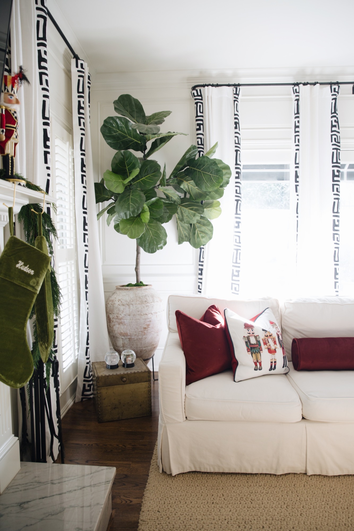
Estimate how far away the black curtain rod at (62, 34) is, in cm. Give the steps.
Edges: (46, 8), (77, 59)
Actual size ≈ 42.8 cm
Size in the image = √((77 − 46)² + (59 − 8)²) = 60 px
Focal length ≈ 330 px
Distance = focal length × actual size ÷ size in the image = 330 × 42.8 ÷ 60 = 235.4 cm
